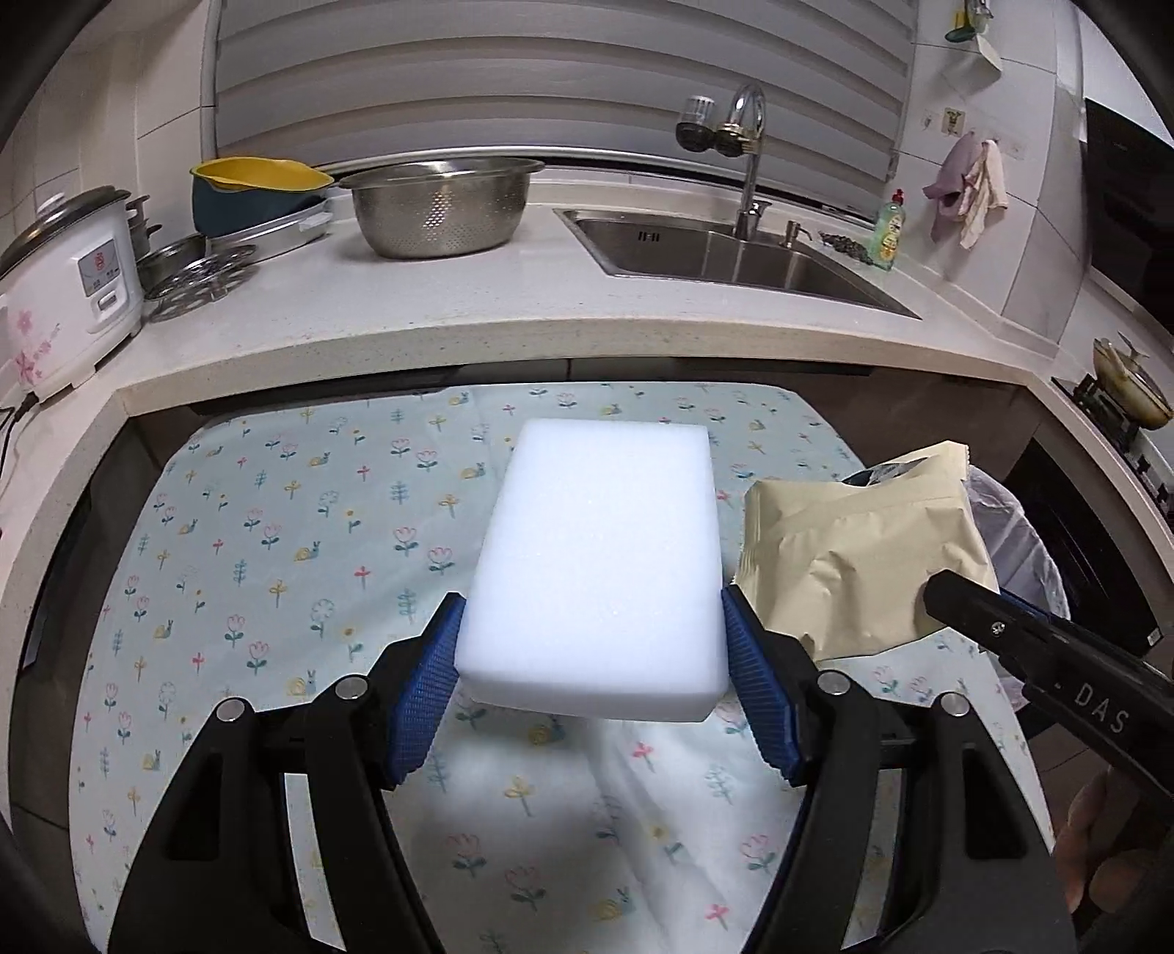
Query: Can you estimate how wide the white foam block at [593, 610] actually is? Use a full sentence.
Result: In reality, the white foam block at [593, 610] is 2.6 in wide.
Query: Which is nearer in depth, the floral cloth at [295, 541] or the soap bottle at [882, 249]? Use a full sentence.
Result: Of the floral cloth at [295, 541] and the soap bottle at [882, 249], the one in front from the camera's view is the floral cloth.
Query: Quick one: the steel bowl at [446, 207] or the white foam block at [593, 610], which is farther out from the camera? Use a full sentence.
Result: Of the pair the white foam block at [593, 610] and the steel bowl at [446, 207], the one farther out is the steel bowl.
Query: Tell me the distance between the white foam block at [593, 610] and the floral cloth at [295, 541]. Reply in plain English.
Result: Straight-line distance, the white foam block at [593, 610] to the floral cloth at [295, 541]: 10.0 in.
